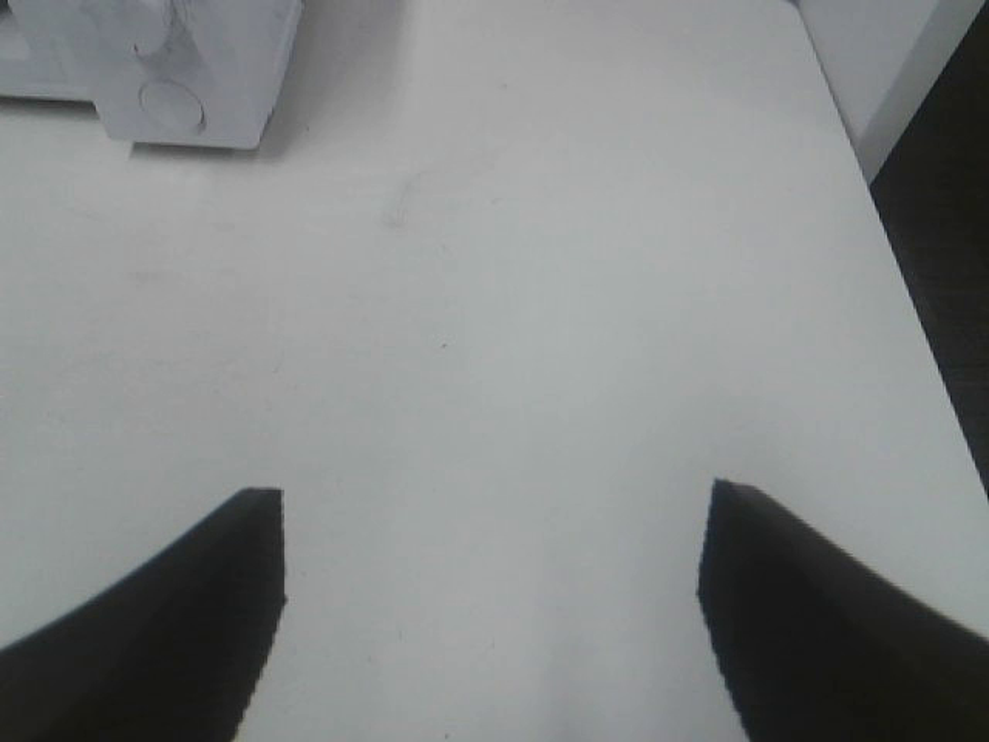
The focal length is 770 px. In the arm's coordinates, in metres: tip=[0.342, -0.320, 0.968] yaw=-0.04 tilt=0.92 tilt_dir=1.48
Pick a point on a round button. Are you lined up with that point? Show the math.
Round button: at (170, 104)
Spot straight below the gripper: (443, 718)
Gap right in the picture ≈ -0.169 m
Gap up in the picture ≈ 0.323 m
Picture right, in the arm's axes = (cos(yaw), sin(yaw)) = (cos(-0.04), sin(-0.04)) = (0.999, -0.040)
Picture up, in the arm's axes = (-sin(yaw), cos(yaw)) = (0.040, 0.999)
Move = gap right · picture right + gap up · picture up = -0.169 · (0.999, -0.040) + 0.323 · (0.040, 0.999) = (-0.156, 0.329) m
Target = tip + move = (0.342, -0.320) + (-0.156, 0.329) = (0.186, 0.009) m
Length of the move = √((-0.156)² + 0.329²) = 0.364 m
Lined up (within 0.02 m)? 0.364 ≥ 0.02, so no
